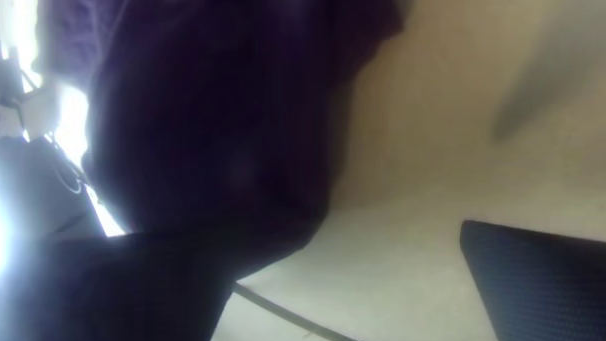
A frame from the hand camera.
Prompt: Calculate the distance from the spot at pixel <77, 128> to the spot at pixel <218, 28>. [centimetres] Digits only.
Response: 34.6

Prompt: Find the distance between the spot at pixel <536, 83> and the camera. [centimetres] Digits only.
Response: 9.1

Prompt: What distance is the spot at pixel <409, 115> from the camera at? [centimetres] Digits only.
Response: 12.4

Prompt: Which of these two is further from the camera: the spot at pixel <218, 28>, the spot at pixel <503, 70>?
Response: spot at pixel <218, 28>

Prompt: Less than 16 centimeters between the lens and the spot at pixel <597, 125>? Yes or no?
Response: yes

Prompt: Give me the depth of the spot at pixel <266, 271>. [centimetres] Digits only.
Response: 23.2

